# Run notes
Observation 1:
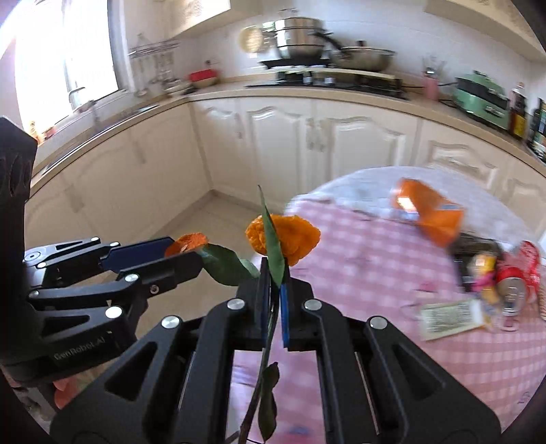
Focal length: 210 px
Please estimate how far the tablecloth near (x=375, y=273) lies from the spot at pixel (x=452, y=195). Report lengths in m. Close to 0.249 m.
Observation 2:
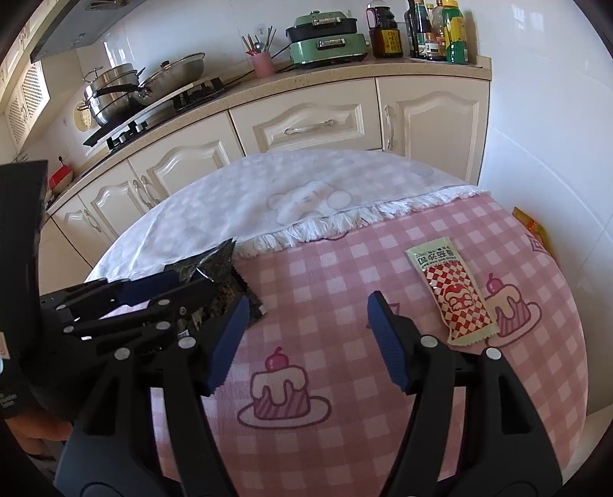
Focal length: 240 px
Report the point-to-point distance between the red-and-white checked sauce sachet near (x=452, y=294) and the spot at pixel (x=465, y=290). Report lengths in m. Roughly 0.011 m.
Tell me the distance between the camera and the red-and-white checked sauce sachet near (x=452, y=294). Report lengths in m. 0.129 m.
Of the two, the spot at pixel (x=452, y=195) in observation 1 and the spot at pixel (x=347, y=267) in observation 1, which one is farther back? Looks like the spot at pixel (x=452, y=195) in observation 1.
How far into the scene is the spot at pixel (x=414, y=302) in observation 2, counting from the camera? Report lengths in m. 0.138 m or so.
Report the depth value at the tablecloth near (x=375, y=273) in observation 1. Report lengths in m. The tablecloth near (x=375, y=273) in observation 1 sits about 0.202 m away.
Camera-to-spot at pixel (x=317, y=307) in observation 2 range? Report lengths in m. The camera is 0.153 m from the spot at pixel (x=317, y=307) in observation 2.
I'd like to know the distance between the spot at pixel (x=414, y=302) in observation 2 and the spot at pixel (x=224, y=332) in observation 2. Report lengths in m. Estimated: 0.115 m.
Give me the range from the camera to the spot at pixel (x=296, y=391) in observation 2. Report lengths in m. About 0.114 m.
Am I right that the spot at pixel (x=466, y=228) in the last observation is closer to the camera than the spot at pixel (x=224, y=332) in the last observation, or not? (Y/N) N
